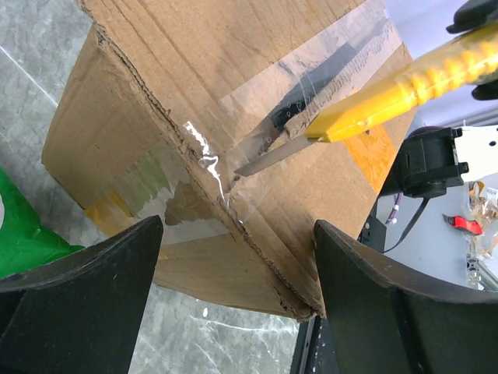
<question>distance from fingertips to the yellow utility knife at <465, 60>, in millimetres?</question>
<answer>Around 108 mm, I'd say.</answer>
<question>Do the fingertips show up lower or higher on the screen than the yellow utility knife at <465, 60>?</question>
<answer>In the frame, the fingertips appear lower than the yellow utility knife at <465, 60>.</answer>
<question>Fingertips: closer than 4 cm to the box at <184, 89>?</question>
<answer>no</answer>
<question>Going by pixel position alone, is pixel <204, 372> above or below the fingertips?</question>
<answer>In the camera image, pixel <204, 372> is below the fingertips.</answer>
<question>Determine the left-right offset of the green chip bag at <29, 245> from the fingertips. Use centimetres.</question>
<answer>Best guess: 12.2 cm to the left.</answer>
